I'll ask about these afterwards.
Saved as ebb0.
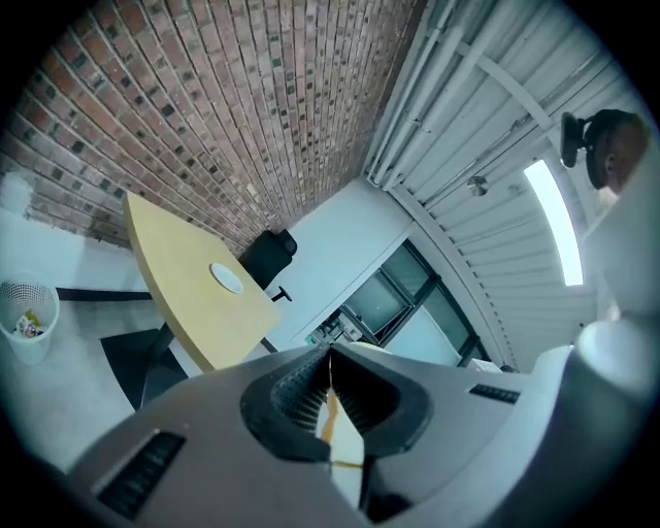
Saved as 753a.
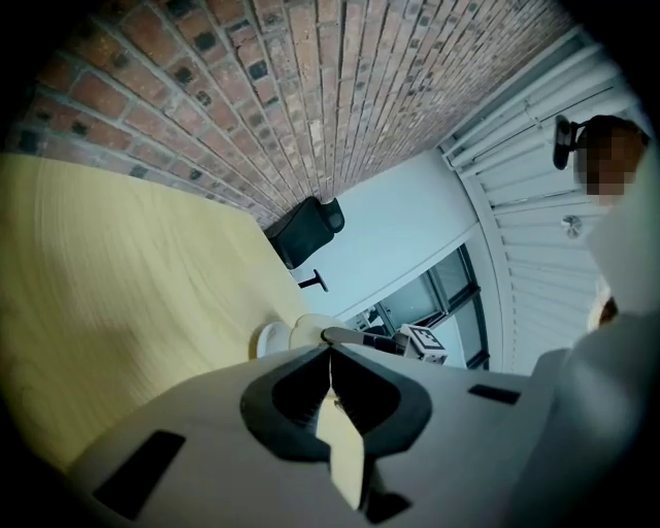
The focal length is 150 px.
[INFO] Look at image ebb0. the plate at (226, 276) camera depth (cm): 54
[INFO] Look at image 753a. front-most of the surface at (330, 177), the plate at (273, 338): plate at (273, 338)
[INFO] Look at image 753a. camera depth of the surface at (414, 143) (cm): 106
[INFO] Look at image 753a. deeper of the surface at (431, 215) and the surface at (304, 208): surface at (431, 215)
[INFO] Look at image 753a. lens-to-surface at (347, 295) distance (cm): 160
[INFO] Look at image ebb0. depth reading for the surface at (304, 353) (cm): 9
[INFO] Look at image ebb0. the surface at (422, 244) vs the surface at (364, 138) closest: surface at (364, 138)
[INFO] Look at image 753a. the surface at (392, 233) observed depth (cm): 154
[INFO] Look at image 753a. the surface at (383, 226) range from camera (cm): 153
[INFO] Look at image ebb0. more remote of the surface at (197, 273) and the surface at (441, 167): surface at (441, 167)
